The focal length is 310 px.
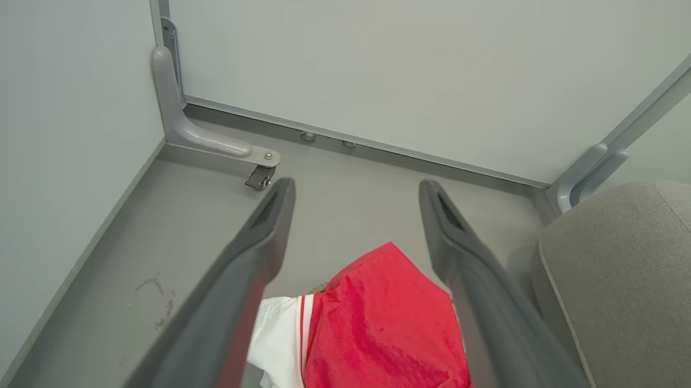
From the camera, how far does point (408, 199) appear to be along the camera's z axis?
0.74m

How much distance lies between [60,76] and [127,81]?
12.0 cm

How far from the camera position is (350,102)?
0.64 m

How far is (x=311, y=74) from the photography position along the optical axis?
0.60 m

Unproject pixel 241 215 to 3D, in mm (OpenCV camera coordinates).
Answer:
(-198, 41, 598)

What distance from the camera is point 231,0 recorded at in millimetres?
500

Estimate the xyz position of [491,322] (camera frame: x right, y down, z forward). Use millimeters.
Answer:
(31, 27, 66)

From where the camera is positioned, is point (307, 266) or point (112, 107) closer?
point (112, 107)

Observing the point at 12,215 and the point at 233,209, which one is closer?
the point at 12,215

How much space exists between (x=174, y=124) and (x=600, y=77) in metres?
0.81

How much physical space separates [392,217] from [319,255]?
0.20 meters

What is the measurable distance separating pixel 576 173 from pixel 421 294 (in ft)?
2.01

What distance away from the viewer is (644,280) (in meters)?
0.41

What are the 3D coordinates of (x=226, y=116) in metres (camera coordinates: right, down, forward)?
(-0.292, -0.193, 0.756)

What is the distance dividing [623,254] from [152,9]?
757 mm

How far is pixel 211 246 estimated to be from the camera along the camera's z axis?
1.797 ft

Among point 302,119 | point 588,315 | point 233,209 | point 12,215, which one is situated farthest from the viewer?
point 302,119

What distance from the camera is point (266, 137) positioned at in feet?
2.46

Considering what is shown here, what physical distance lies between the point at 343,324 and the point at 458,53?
49.9 cm

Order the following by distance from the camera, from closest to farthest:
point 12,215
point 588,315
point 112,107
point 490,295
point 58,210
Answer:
point 490,295, point 12,215, point 58,210, point 112,107, point 588,315

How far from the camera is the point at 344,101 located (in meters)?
0.64

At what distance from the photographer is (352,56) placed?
0.57 m

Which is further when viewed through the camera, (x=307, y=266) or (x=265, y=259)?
(x=307, y=266)
